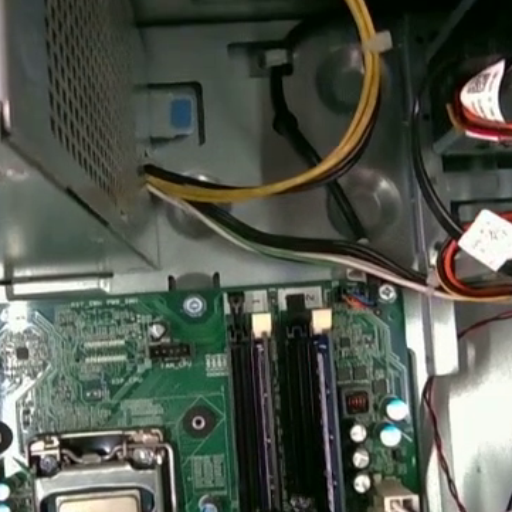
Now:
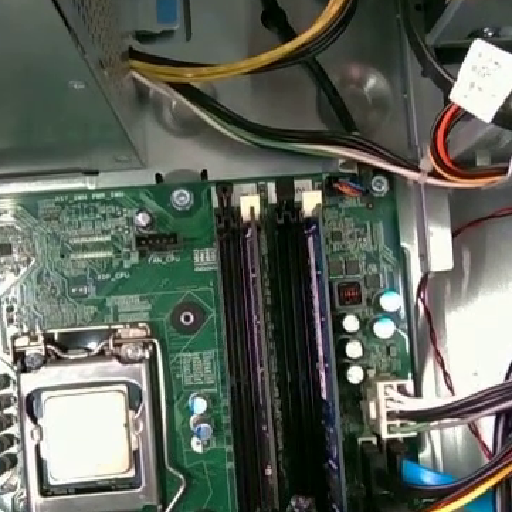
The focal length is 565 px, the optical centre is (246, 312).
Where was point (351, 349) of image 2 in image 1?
[358, 459]
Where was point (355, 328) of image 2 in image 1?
[362, 437]
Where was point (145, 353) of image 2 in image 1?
[157, 458]
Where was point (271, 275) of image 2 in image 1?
[281, 381]
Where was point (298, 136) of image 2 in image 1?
[308, 246]
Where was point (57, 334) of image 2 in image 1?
[72, 438]
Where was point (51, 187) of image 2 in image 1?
[67, 289]
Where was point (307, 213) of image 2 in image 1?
[317, 330]
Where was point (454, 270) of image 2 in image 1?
[459, 370]
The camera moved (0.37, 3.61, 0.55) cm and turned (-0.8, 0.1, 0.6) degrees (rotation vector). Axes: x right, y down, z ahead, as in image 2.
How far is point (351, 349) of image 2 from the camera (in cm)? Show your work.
In image 1: (358, 459)
Lens distortion: small
With the camera's turn undone = (358, 459) rotated by (0.8, -0.1, -0.6) degrees = (358, 449)
Shift in y = 449 - 349 = 100 px
Pixels from centre = 449 - 312 = 137 px
Depth = (focal length × move down - pixels from centre × move ahead) / shift = (565 × 3.61 - 137 × 0.55) / 100 = (2039.65 - 75.35) / 100 = 1964.3 / 100 = 19.6 cm
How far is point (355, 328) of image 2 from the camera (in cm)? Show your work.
In image 1: (362, 437)
Lens distortion: small
With the camera's turn undone = (362, 437) rotated by (0.8, -0.1, -0.6) degrees = (362, 427)
Shift in y = 427 - 328 = 99 px
Pixels from centre = 427 - 312 = 115 px
Depth = (focal length × move down - pixels from centre × move ahead) / shift = (565 × 3.61 - 115 × 0.55) / 99 = (2039.65 - 63.25) / 99 = 1976.4 / 99 = 20.0 cm
